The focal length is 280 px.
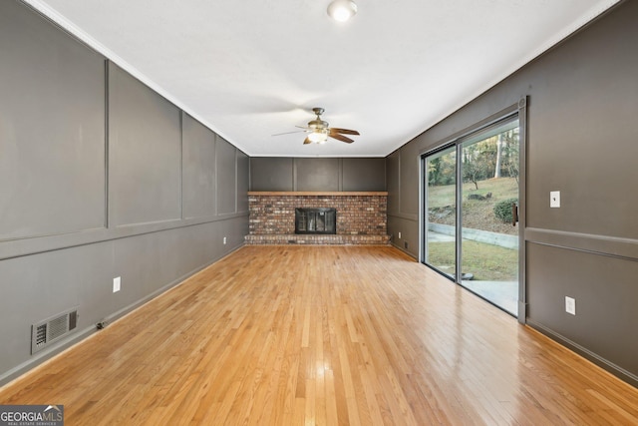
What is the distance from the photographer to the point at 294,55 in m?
2.51

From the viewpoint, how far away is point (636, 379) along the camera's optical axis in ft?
5.45

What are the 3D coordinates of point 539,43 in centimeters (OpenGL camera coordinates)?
(182, 140, -229)

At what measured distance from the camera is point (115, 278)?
103 inches

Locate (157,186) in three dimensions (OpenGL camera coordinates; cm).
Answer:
(-189, 31, -324)

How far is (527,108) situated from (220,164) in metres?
4.78

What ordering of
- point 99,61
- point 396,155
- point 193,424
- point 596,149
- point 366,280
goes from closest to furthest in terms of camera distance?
point 193,424
point 596,149
point 99,61
point 366,280
point 396,155

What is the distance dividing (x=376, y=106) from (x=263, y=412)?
360 centimetres

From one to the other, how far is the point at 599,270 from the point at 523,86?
1.71m

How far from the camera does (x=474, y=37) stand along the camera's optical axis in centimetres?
222

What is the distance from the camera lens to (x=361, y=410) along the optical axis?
57.7 inches

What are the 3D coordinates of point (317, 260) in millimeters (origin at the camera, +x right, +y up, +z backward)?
(-29, -924, -5371)

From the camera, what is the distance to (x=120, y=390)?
64.1 inches

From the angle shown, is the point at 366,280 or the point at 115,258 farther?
the point at 366,280

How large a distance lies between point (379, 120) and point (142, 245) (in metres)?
3.70

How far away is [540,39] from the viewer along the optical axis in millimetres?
2244

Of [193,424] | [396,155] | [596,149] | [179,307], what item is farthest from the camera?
[396,155]

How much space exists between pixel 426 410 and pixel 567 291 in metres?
1.58

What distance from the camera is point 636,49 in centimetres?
170

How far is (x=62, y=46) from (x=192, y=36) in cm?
92

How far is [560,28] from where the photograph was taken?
2113 millimetres

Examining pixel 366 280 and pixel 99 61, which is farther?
pixel 366 280

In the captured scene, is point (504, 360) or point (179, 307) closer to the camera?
point (504, 360)
